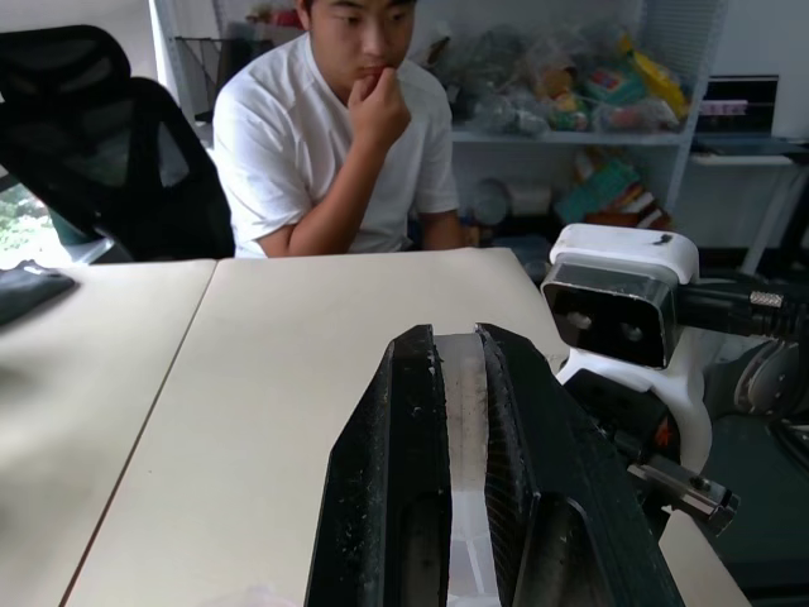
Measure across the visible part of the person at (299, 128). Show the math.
True size ≈ 43.2 cm
Edges: (214, 132), (450, 121)
Size in the image = √((450 − 214)² + (132 − 121)²) = 236 px
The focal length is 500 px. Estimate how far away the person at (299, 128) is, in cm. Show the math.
Distance = focal length × true size / size in the image = 500 × 43.2 / 236 = 91.5 cm
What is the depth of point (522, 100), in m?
1.463
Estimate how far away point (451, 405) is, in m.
0.085
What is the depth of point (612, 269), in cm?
16.1
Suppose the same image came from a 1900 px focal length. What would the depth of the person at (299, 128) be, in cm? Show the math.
Distance = focal length × true size / size in the image = 1900 × 43.2 / 236 = 347.8 cm
